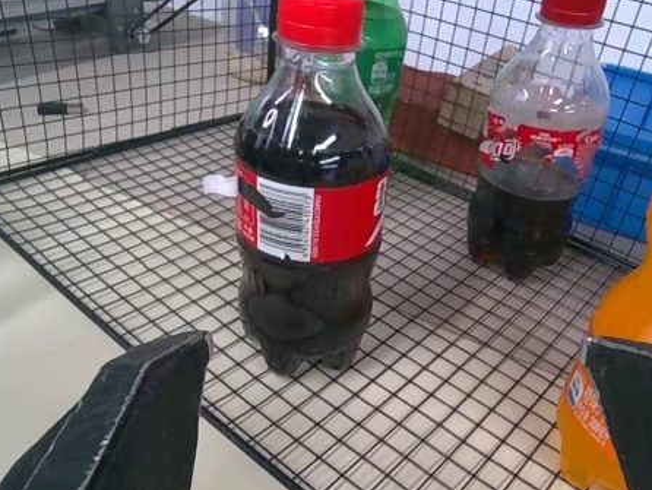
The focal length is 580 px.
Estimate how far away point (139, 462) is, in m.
0.068
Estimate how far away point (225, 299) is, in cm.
30.6
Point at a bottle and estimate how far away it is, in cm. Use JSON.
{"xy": [547, 108], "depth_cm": 29.1}
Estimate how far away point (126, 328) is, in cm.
27.9
